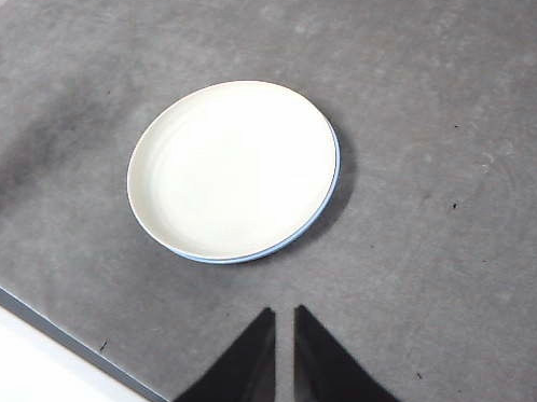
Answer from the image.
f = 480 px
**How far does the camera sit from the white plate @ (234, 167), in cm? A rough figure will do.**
49 centimetres

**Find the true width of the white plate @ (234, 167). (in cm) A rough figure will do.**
20 centimetres

